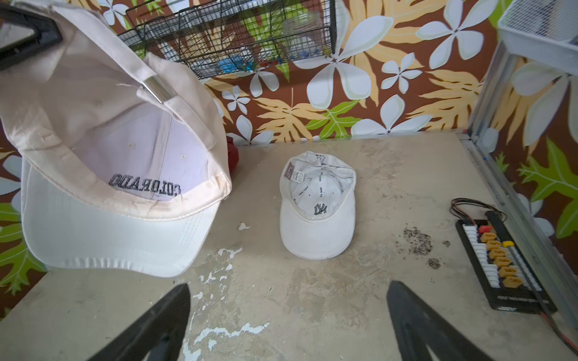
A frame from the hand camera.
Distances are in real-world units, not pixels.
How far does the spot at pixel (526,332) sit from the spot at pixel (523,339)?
approx. 0.011 m
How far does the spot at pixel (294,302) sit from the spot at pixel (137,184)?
approx. 0.310 m
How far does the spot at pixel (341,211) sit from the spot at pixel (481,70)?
approx. 0.496 m
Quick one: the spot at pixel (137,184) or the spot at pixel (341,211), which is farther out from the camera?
the spot at pixel (341,211)
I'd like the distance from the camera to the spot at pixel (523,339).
approx. 0.273 m
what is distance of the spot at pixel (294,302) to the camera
approx. 0.370 m
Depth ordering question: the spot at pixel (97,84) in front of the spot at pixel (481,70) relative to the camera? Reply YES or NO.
YES
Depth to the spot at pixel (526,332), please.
approx. 0.277 m
